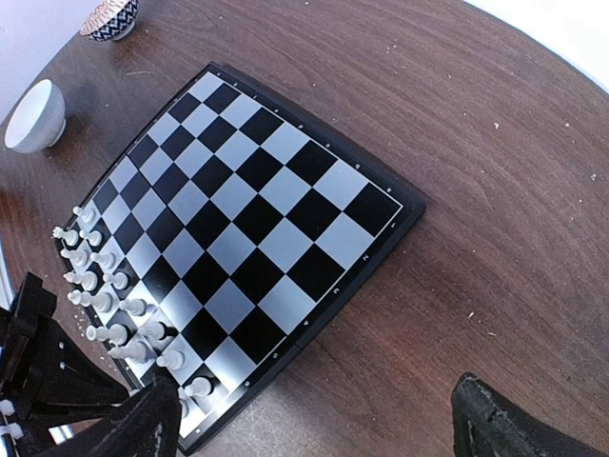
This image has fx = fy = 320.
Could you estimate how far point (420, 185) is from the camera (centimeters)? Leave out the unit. 25.4
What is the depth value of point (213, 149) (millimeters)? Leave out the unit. 284
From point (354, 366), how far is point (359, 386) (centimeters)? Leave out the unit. 1.6
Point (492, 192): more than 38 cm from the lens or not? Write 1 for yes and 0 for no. 0
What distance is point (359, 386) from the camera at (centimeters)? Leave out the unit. 21.9
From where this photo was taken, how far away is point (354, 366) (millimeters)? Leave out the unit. 224
